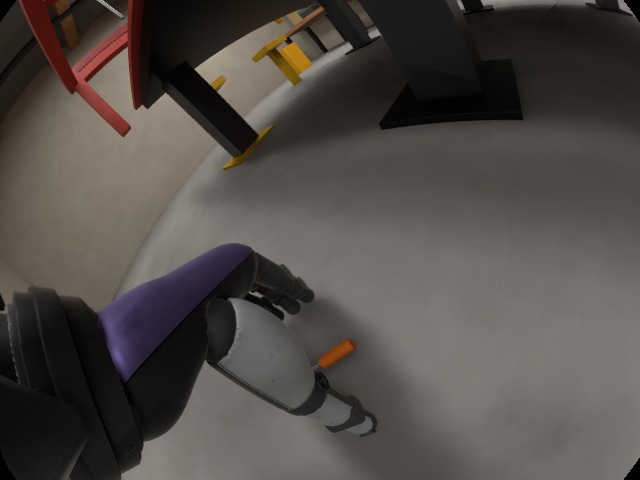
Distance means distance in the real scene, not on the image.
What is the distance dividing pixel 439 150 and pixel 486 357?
1.202 ft

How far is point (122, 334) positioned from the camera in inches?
2.37

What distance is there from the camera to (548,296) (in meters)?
0.160

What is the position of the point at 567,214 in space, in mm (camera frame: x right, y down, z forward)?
(320, -33, 177)

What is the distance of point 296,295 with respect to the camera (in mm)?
310

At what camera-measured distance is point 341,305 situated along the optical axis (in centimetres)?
33.1

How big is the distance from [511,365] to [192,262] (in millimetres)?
296

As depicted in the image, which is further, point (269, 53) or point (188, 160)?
point (188, 160)

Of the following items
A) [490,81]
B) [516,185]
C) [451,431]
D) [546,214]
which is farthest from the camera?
[490,81]

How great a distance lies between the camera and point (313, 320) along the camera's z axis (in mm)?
345

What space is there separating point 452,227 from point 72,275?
547.9cm

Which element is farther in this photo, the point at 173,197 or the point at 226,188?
the point at 173,197

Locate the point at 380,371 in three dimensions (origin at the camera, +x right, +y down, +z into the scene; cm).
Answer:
(7.2, 15.6, 24.0)

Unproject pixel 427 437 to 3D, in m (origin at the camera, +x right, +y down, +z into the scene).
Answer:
(0.111, 0.203, 0.161)

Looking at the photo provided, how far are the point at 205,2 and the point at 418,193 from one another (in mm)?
1119

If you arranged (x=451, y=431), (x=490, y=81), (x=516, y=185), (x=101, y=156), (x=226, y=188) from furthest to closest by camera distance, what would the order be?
(x=101, y=156)
(x=226, y=188)
(x=490, y=81)
(x=516, y=185)
(x=451, y=431)

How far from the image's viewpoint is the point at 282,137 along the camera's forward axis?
109.1 centimetres

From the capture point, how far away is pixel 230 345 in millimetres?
109

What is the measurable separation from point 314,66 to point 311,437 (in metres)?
4.254

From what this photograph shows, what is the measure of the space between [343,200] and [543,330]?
16.27 inches

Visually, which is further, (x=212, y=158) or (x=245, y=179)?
(x=212, y=158)

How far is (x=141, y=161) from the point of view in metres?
3.314

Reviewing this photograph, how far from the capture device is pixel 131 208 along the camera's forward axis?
335.1 centimetres
